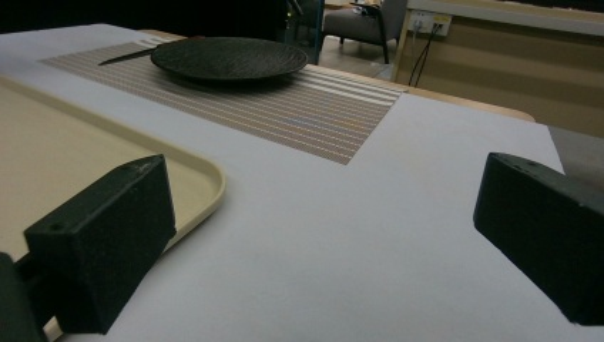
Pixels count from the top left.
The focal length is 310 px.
Prompt: Estimate how far point (29, 201) lies from point (423, 136) in the physical scene.
Response: 32.7 cm.

Prompt: Point (534, 54) vs point (29, 201), which is nearer the lens?
Response: Point (29, 201).

Prompt: Distance of point (445, 318) from camera < 24 cm? Write 1 for yes and 0 for no.
Response: 1

Prompt: How much more remote from the camera is point (423, 136) than point (53, 173)?
Response: 9.5 cm.

Prompt: How far away does point (194, 99) sit from the point where this was shot?
Response: 35.2 cm.

Prompt: What depth would a depth sensor at the camera report for point (32, 146)?
Response: 24.8 cm.

Prompt: what is distance between point (445, 318) and point (53, 173)
Response: 26.7 cm.

